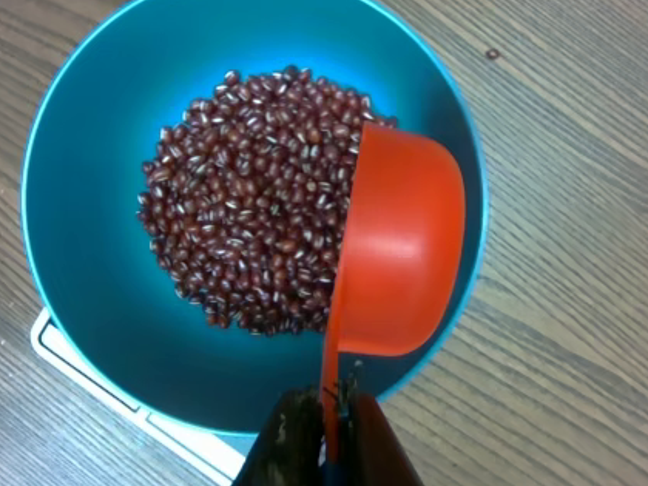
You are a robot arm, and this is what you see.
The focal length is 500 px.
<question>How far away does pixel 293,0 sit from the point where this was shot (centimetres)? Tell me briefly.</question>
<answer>18.3 cm or so.</answer>
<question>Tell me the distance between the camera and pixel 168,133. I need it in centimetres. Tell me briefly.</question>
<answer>23.1 cm.</answer>
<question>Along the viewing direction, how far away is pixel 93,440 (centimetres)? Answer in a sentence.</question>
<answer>The depth is 29.5 cm.</answer>
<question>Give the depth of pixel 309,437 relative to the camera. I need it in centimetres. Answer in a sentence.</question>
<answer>It's about 7.3 cm away.</answer>
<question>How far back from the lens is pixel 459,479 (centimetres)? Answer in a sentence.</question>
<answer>It's 28.3 cm away.</answer>
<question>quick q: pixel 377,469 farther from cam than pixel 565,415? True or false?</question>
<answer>False.</answer>
